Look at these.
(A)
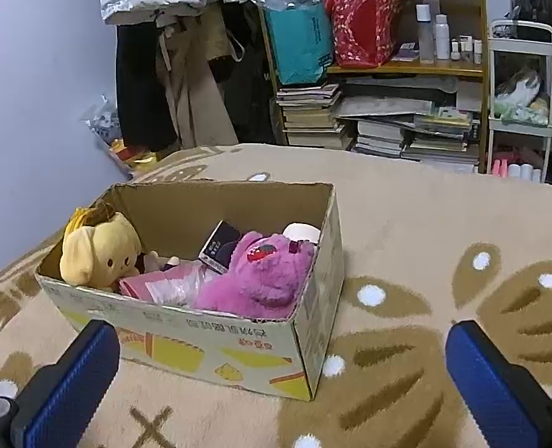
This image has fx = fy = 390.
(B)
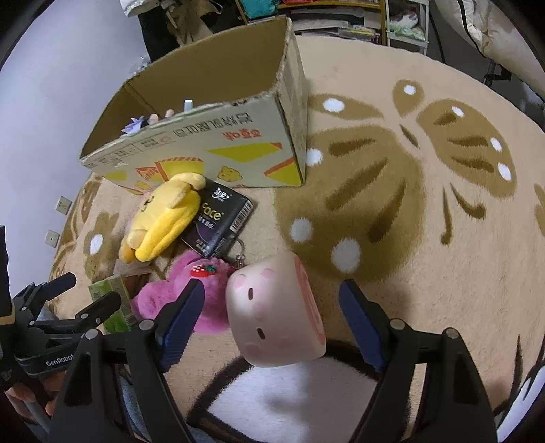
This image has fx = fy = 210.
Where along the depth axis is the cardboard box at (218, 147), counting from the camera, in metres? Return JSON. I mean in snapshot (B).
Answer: {"answer_m": 0.14}
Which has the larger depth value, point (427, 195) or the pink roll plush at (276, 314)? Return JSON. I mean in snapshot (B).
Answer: {"answer": "point (427, 195)"}
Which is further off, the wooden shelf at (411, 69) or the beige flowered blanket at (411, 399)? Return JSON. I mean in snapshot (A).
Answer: {"answer": "wooden shelf"}
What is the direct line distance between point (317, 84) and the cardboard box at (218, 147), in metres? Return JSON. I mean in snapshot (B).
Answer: {"answer_m": 0.20}
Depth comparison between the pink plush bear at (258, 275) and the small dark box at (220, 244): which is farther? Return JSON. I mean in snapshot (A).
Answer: {"answer": "small dark box"}
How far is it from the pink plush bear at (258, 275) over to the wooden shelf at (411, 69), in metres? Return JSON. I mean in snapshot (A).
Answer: {"answer_m": 1.01}
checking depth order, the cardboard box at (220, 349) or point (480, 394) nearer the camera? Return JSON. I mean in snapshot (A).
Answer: {"answer": "point (480, 394)"}
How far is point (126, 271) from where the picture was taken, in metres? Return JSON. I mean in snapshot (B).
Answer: {"answer_m": 0.19}
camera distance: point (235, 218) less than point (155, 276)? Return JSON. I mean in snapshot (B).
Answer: {"answer": true}
